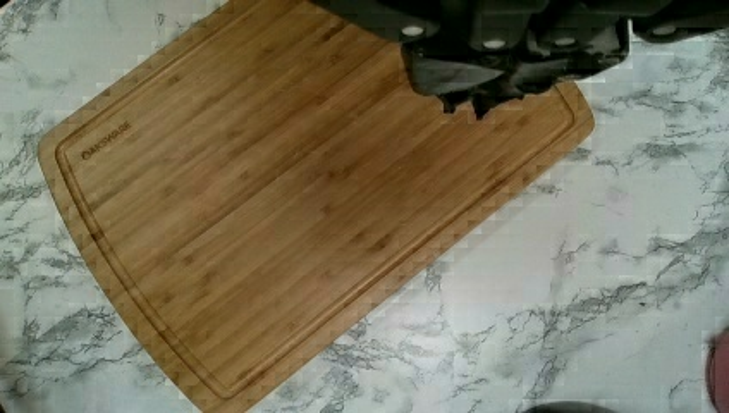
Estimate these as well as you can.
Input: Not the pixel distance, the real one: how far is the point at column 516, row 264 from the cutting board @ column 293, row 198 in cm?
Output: 19.5 centimetres
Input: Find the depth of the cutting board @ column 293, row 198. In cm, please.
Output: 44.4 centimetres
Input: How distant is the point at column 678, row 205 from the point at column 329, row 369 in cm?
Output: 32.2 centimetres
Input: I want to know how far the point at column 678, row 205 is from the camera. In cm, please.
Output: 44.8 centimetres
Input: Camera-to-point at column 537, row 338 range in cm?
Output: 43.4 centimetres
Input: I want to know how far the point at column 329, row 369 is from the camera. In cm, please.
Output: 43.2 centimetres
